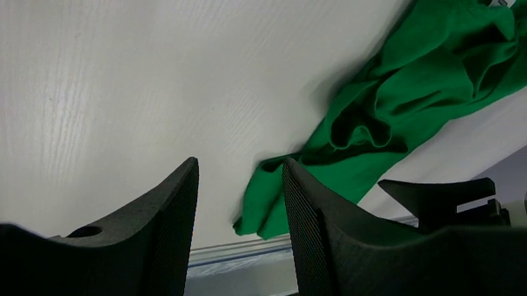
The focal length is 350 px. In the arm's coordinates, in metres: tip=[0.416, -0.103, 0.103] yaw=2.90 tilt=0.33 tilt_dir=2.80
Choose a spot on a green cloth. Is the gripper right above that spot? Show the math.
Green cloth: pixel (453, 58)
Going straight down, the gripper lands at: (190, 37)
Gap right in the picture ~ 0.184 m
Gap up in the picture ~ -0.039 m
Picture right, in the arm's axes = (cos(yaw), sin(yaw)) = (cos(2.90), sin(2.90)) = (-0.971, 0.239)
Picture up, in the arm's axes = (-sin(yaw), cos(yaw)) = (-0.239, -0.971)
Move = gap right * picture right + gap up * picture up = 0.184 * (-0.971, 0.239) + (-0.039) * (-0.239, -0.971) = (-0.169, 0.082) m
Goal = tip + move = (0.416, -0.103) + (-0.169, 0.082) = (0.247, -0.021) m
Distance to move = sqrt((-0.169)**2 + 0.082**2) = 0.188 m
Lined up (within 0.02 m)? 0.188 >= 0.02, so no
